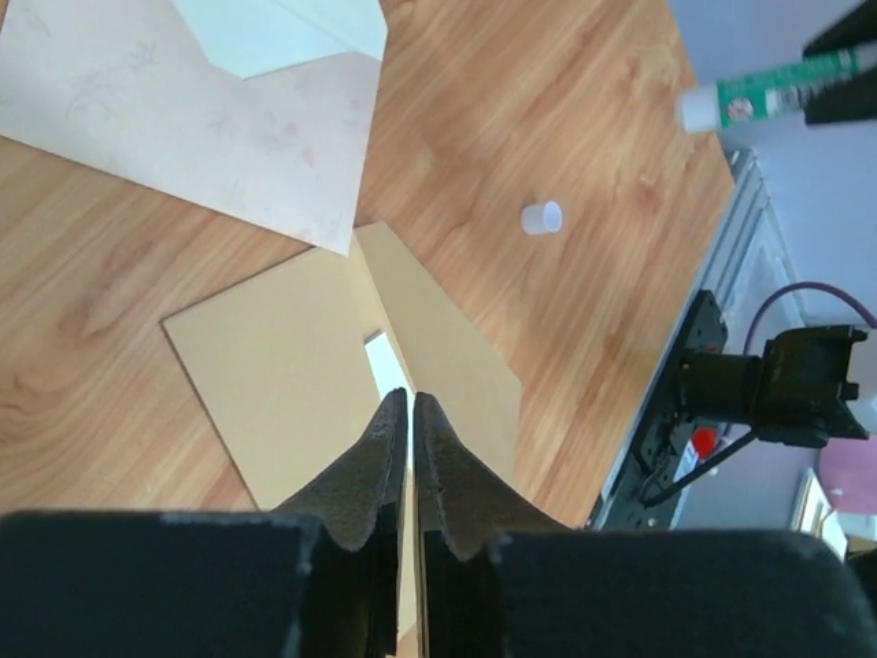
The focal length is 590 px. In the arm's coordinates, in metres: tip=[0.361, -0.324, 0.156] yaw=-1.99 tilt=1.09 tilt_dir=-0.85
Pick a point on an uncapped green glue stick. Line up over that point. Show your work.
Uncapped green glue stick: at (769, 93)
Spot straight below the gripper: (205, 383)
Offset right in the picture: about 0.158 m
Offset up in the picture: about 0.119 m
Picture right, in the arm's axes = (cos(yaw), sin(yaw)) = (cos(-1.99), sin(-1.99)) = (-0.407, -0.913)
Picture up, in the arm's axes = (-sin(yaw), cos(yaw)) = (0.913, -0.407)
Move = offset right * picture right + offset up * picture up = 0.158 * (-0.407, -0.913) + 0.119 * (0.913, -0.407) = (0.044, -0.193) m
Target = tip + move = (0.361, -0.324) + (0.044, -0.193) = (0.405, -0.517) m
Length of the move = sqrt(0.044^2 + (-0.193)^2) = 0.198 m
Lined up before moving (within 0.02 m)? 0.198 >= 0.02, so no
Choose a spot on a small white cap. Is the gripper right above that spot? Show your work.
Small white cap: at (539, 218)
Spot straight below the gripper: (205, 383)
Offset right in the picture: about 0.216 m
Offset up in the picture: about 0.107 m
Picture right, in the arm's axes = (cos(yaw), sin(yaw)) = (cos(-1.99), sin(-1.99)) = (-0.407, -0.913)
Picture up, in the arm's axes = (-sin(yaw), cos(yaw)) = (0.913, -0.407)
Move = offset right * picture right + offset up * picture up = 0.216 * (-0.407, -0.913) + 0.107 * (0.913, -0.407) = (0.010, -0.241) m
Target = tip + move = (0.361, -0.324) + (0.010, -0.241) = (0.371, -0.565) m
Length of the move = sqrt(0.010^2 + (-0.241)^2) = 0.241 m
Lined up (within 0.02 m)? 0.241 >= 0.02, so no
